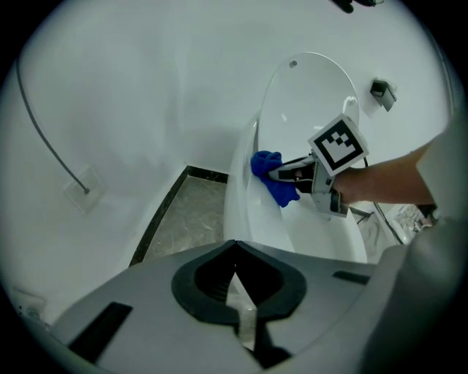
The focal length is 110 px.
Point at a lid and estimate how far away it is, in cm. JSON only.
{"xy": [293, 109], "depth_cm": 25.9}
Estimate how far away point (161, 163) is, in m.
0.484
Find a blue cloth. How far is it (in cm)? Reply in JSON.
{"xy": [264, 161], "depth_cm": 22.4}
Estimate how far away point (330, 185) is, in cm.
13.4
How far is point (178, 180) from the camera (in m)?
0.673
